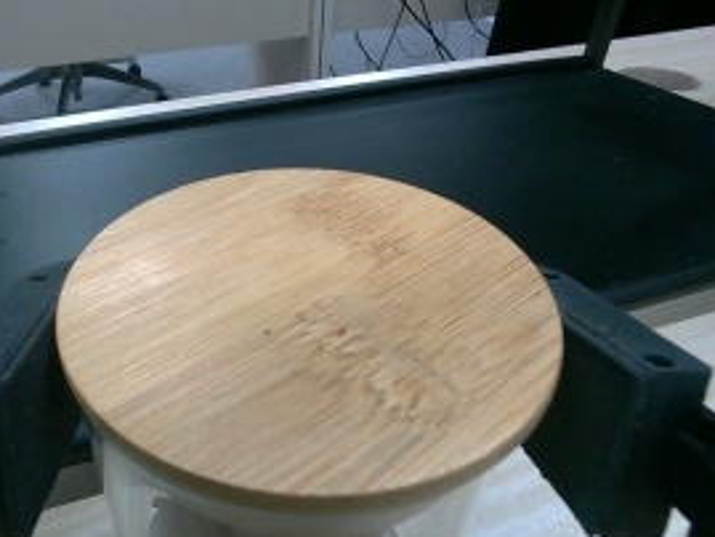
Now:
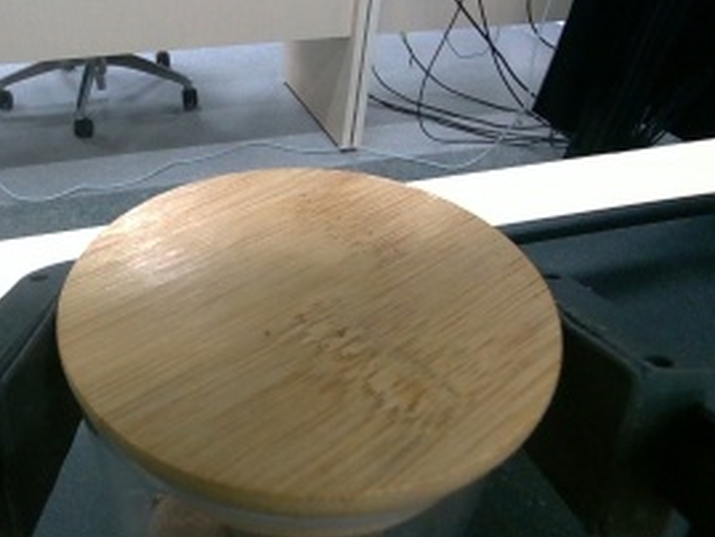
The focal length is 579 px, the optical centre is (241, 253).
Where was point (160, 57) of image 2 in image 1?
[132, 68]
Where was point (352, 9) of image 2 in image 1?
[308, 10]
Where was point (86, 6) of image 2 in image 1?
[65, 16]
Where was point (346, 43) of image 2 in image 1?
[305, 43]
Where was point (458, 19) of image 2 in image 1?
[403, 16]
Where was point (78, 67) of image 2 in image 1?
[55, 81]
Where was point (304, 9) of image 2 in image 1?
[264, 12]
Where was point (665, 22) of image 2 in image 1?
[578, 6]
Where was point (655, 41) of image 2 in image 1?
[571, 23]
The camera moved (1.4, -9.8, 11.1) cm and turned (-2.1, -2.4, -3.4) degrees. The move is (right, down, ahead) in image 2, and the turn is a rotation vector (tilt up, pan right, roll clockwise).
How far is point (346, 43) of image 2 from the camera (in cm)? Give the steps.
Same point in image 1: (305, 43)
Lens distortion: small
With the camera's turn undone = (305, 43) rotated by (2.1, 2.4, 3.4) degrees = (344, 22)
Disparity in y = 22 - 43 = -21 px
Pixels from centre = 22 - 253 = -231 px
Depth = (focal length · move down - pixels from centre · move ahead) / disparity = (579 · (-9.8) - (-231) · 11.1) / (-21) = (-5674.2 - (-2564.1)) / (-21) = -3110.1 / (-21) = 148.1 cm
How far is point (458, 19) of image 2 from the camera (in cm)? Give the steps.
Same point in image 1: (403, 16)
Lens distortion: small
With the camera's turn undone = (403, 16) rotated by (2.1, 2.4, 3.4) degrees = (447, -1)
Disparity in y = -1 - 19 = -20 px
Pixels from centre = -1 - 253 = -254 px
Depth = (focal length · move down - pixels from centre · move ahead) / disparity = (579 · (-9.8) - (-254) · 11.1) / (-20) = (-5674.2 - (-2819.4)) / (-20) = -2854.8 / (-20) = 142.7 cm
